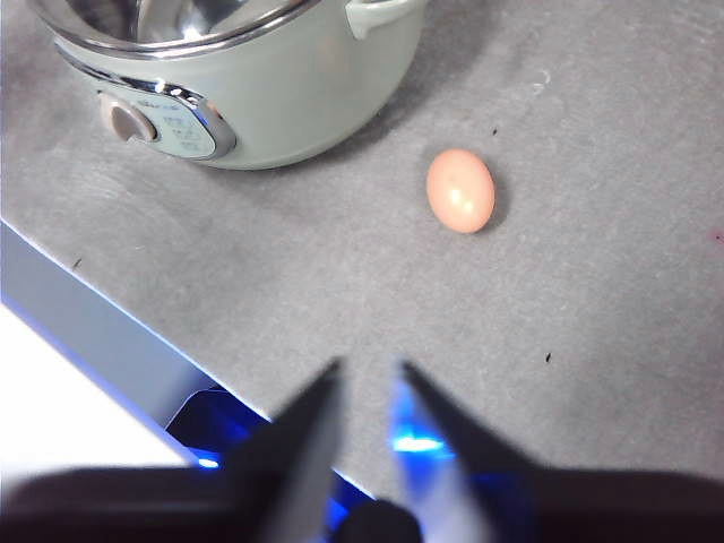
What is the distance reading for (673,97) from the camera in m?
0.36

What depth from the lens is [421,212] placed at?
0.36 m

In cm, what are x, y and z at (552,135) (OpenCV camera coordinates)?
(13.0, -9.7, 36.7)

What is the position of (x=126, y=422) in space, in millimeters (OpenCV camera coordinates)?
(-165, 103, 346)

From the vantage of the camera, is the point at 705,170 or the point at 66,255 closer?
the point at 705,170

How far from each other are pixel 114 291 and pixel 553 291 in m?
0.31

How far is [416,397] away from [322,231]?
0.27 metres

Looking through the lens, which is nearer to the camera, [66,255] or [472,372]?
[472,372]

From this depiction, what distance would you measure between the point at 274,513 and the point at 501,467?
0.04 metres

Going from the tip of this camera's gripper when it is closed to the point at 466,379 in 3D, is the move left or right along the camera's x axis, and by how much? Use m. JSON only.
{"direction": "right", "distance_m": 0.061}

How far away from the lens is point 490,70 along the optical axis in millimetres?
393

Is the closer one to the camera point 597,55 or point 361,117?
point 361,117

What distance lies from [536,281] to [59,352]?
342mm

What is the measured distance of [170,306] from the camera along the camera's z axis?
0.37 metres

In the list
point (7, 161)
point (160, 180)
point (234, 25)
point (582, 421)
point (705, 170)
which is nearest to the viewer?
point (234, 25)

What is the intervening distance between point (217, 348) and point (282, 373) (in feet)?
0.17

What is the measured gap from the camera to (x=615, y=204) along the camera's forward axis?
0.34 m

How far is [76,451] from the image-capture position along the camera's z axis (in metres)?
0.34

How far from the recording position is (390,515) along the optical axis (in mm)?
303

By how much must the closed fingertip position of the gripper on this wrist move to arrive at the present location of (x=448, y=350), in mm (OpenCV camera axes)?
(50, 26, 197)

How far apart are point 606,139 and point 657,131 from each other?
34 mm

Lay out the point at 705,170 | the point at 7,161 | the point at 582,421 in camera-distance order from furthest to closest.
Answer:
the point at 7,161
the point at 705,170
the point at 582,421

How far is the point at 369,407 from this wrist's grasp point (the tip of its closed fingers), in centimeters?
20.3

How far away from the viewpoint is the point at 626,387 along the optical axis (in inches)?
12.05

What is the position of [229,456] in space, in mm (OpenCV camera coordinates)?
(-23, 30, 84)

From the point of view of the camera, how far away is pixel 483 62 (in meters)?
0.40

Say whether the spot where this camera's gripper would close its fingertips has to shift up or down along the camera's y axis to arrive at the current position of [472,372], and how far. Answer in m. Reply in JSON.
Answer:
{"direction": "down", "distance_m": 0.039}
